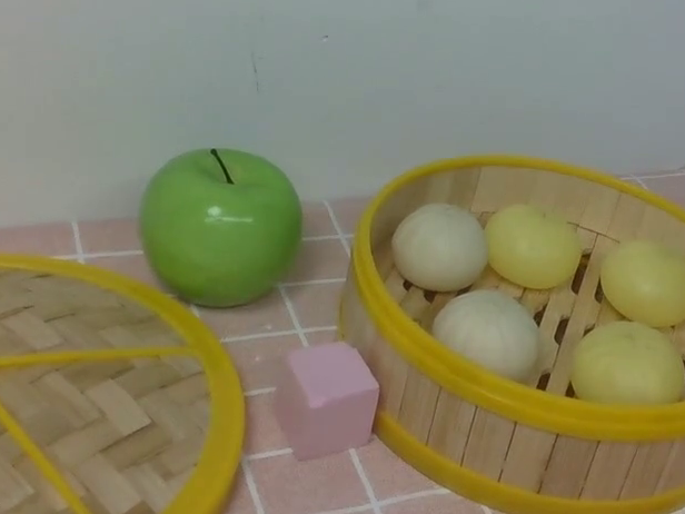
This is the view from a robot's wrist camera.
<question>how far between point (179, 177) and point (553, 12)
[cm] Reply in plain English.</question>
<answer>The 3D distance between point (179, 177) and point (553, 12) comes to 25.9 cm.</answer>
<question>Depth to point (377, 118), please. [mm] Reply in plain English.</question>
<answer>Point (377, 118) lies at roughly 617 mm from the camera.</answer>
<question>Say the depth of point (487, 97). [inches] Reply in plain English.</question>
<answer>In this image, the depth of point (487, 97) is roughly 25.0 in.</answer>
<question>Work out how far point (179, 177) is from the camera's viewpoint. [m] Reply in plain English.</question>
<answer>Relative to the camera, point (179, 177) sits at a depth of 0.516 m.</answer>
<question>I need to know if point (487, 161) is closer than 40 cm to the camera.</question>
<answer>No.</answer>
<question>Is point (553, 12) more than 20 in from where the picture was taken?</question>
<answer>Yes.</answer>
